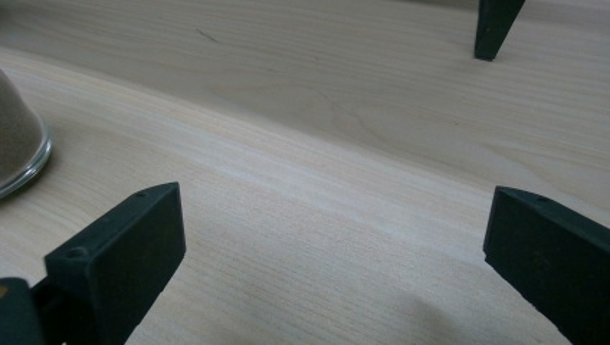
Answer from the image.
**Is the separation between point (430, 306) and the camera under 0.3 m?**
Yep.

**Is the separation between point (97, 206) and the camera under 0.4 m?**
Yep.

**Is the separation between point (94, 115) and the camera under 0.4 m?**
Yep.

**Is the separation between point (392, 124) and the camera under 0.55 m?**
Yep.

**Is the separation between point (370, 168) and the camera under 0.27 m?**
Yep.

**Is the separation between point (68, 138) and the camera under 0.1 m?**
Nope.

